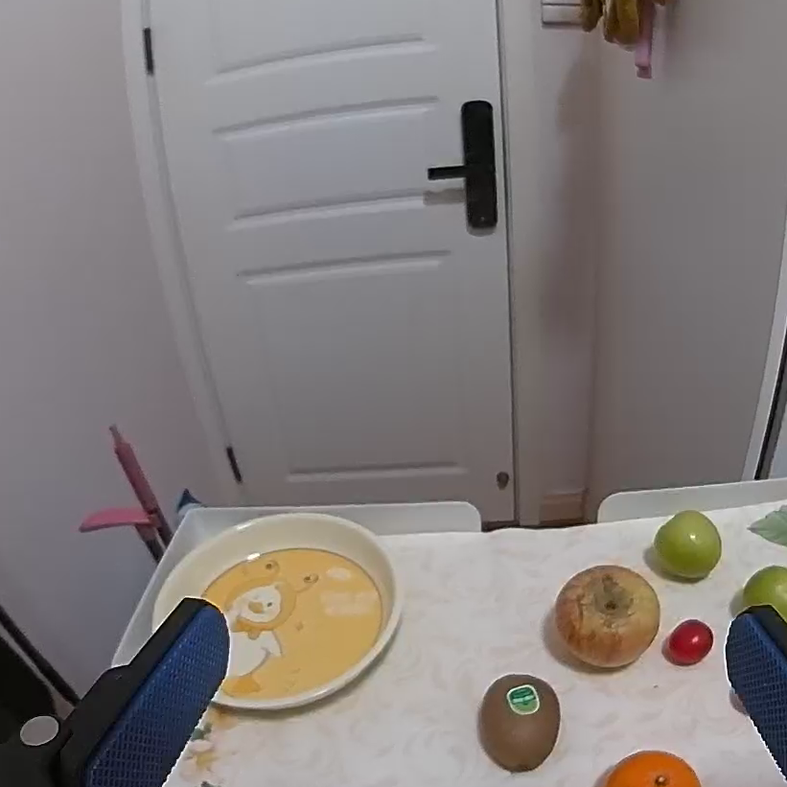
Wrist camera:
Query: Jaw opening for the large apple at pixel column 604, row 610 in cm? Answer in JSON.
Result: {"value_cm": 6.9}
Query: Guess how far the kiwi at pixel column 519, row 713 is from the lens. Measure in cm. Answer in JSON.
Result: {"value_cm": 32.3}
